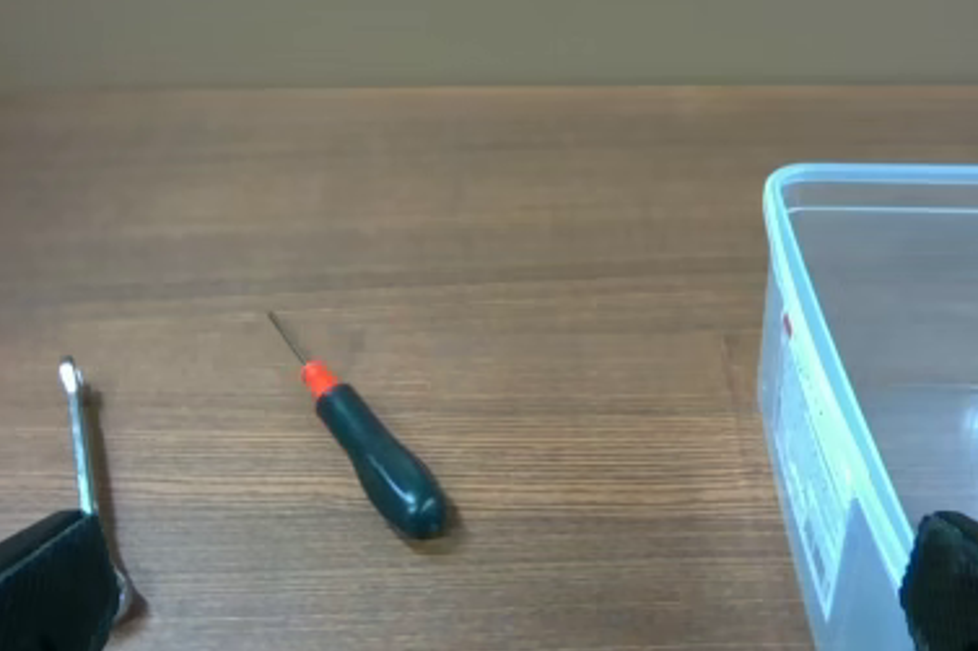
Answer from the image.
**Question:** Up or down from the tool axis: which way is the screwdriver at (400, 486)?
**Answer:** Down

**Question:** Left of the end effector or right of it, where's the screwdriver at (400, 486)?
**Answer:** Left

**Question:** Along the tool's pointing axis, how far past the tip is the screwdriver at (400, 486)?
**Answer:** 6.1 inches

